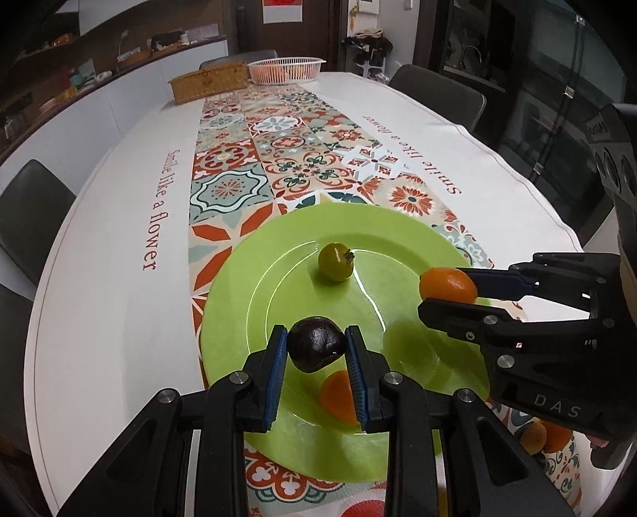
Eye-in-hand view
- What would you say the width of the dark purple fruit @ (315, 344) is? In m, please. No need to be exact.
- 0.03 m, roughly.
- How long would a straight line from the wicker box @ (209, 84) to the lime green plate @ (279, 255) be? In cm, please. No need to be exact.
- Around 75 cm, point to point.
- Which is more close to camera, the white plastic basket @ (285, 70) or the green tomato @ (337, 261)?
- Should be the green tomato.
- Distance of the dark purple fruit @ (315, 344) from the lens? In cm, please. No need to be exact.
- It's 11 cm away.
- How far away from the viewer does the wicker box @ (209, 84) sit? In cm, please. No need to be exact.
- It's roughly 55 cm from the lens.
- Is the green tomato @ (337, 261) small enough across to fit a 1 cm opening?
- no
